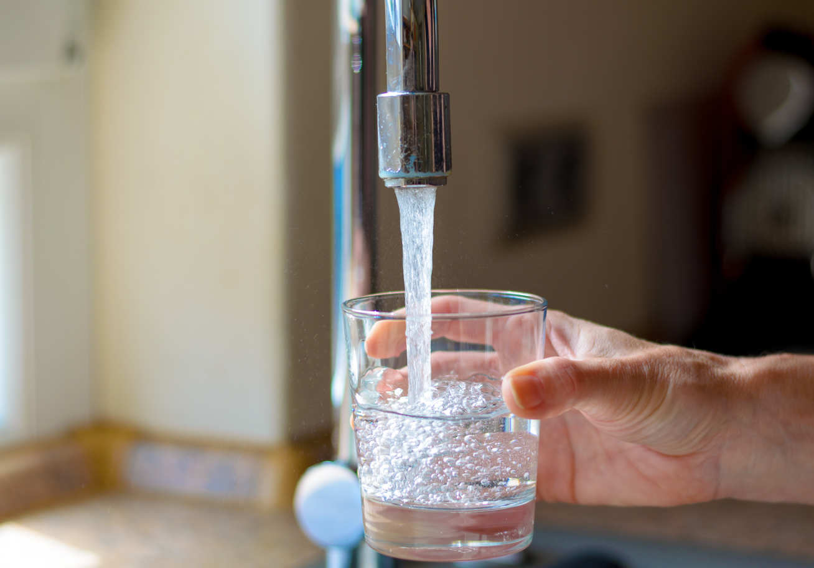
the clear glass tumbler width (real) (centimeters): 7
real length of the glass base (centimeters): 7
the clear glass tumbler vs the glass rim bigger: clear glass tumbler
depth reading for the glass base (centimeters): 51
